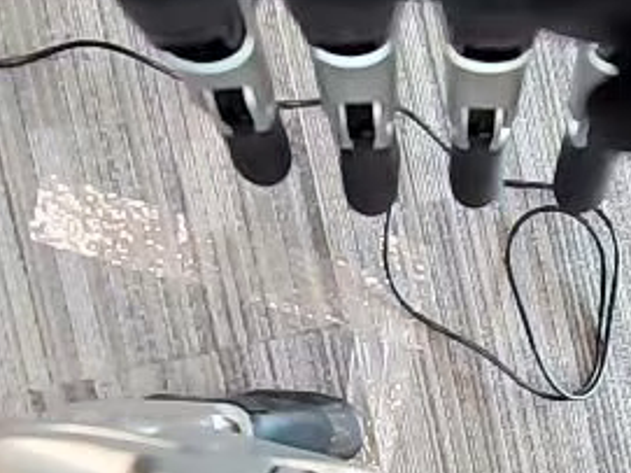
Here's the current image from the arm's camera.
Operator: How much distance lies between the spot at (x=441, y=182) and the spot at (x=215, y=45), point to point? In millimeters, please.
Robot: approximately 499 mm
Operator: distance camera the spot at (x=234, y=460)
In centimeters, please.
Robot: approximately 20 cm
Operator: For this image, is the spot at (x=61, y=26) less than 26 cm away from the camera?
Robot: no
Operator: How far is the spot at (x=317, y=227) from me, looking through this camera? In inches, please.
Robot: approximately 24 in
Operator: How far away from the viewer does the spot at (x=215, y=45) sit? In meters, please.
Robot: approximately 0.13 m
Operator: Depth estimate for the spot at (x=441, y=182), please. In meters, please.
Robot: approximately 0.61 m
